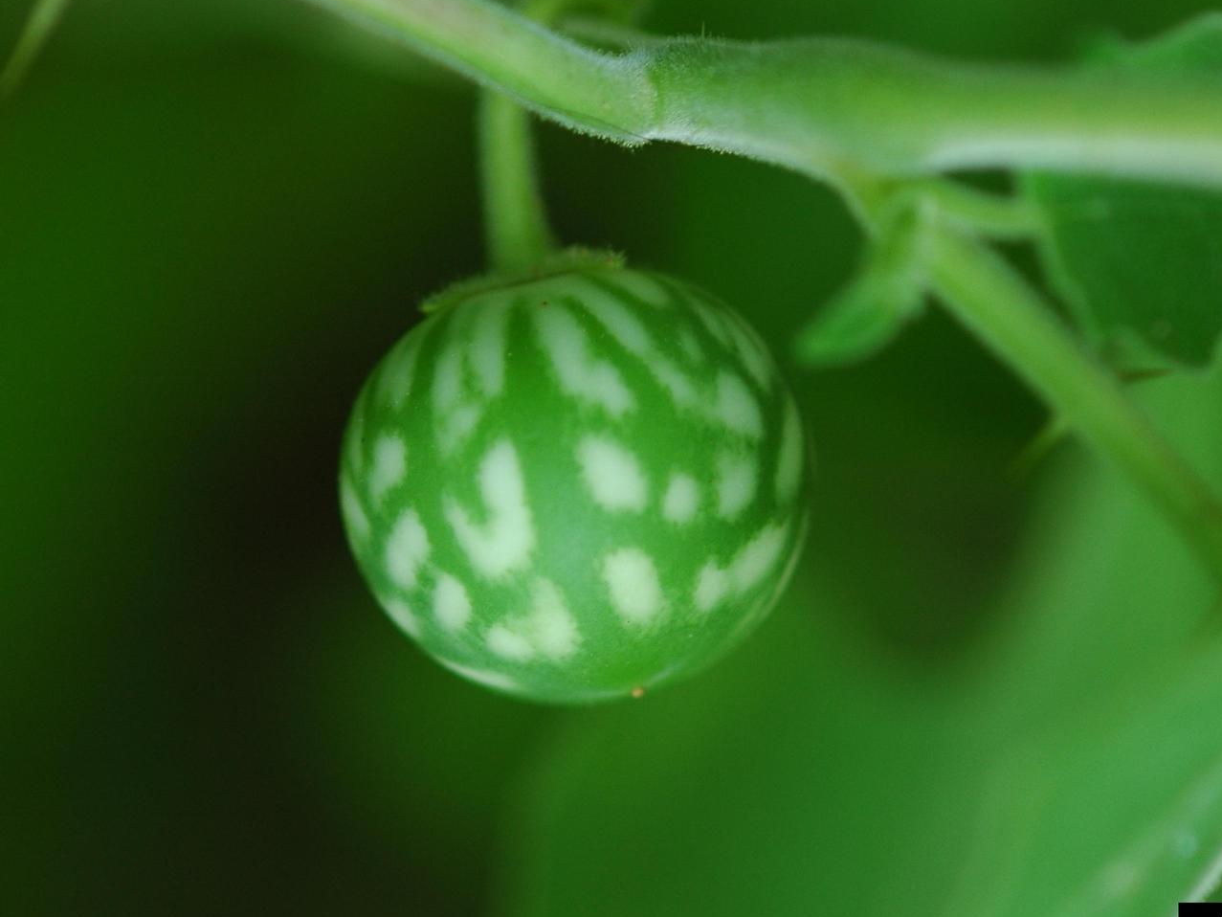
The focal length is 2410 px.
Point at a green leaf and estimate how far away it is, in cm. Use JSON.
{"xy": [1163, 231], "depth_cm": 13.7}
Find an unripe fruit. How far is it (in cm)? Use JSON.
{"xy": [575, 482], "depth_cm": 13.3}
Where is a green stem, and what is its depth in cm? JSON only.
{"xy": [1099, 412], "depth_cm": 13.0}
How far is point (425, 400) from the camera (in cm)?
13.6
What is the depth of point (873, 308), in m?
0.115
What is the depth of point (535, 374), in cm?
13.5
